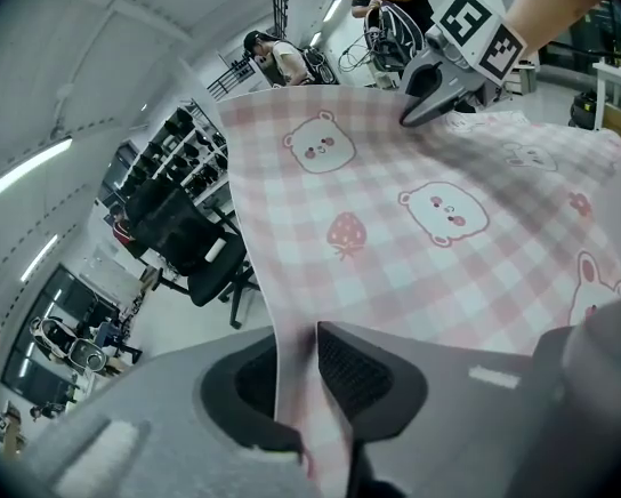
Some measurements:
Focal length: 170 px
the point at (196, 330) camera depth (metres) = 1.512
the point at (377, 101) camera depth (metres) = 0.168
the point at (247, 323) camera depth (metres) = 1.275
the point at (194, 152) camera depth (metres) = 1.939
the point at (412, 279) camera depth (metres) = 0.130
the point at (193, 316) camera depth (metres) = 1.705
